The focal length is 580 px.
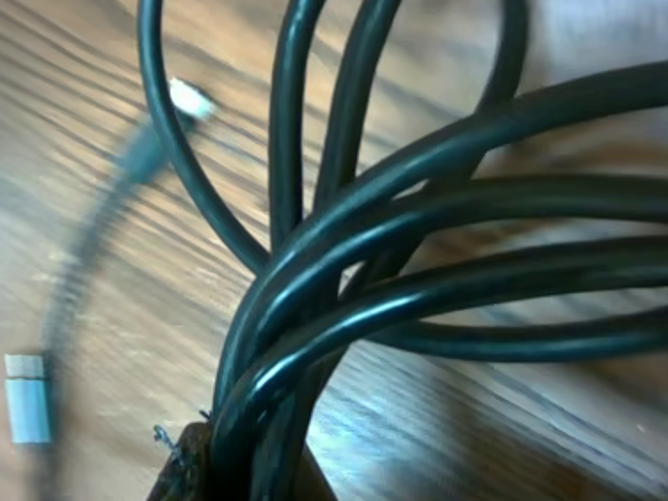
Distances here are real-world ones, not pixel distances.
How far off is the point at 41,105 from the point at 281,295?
0.418ft

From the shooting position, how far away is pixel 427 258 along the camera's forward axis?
119 millimetres

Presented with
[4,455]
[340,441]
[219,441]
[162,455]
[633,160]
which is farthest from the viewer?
[4,455]

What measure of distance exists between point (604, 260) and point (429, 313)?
2.2cm

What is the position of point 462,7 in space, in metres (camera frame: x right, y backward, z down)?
(0.024, -0.112, -0.046)

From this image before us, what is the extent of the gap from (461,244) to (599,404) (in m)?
0.038

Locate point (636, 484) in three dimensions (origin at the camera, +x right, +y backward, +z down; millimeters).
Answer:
(54, -112, 42)

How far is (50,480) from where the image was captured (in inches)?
7.30

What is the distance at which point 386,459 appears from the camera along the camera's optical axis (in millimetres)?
132

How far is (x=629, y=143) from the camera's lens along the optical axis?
0.105 m

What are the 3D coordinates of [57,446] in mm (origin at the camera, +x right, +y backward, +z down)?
(-91, -181, 65)

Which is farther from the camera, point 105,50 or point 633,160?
point 105,50

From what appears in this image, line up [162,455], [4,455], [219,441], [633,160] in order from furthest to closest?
[4,455] → [162,455] → [633,160] → [219,441]

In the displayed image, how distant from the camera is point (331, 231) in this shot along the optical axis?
76mm

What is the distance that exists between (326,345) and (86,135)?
0.117 metres

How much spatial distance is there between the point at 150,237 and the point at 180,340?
0.095 feet

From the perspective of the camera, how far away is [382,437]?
0.432 ft

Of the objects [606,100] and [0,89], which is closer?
[606,100]

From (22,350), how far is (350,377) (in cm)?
11.8

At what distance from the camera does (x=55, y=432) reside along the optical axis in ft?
0.591

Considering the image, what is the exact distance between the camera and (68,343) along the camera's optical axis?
0.172m

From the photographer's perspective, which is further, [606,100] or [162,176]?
[162,176]

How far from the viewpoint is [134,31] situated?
0.472 ft
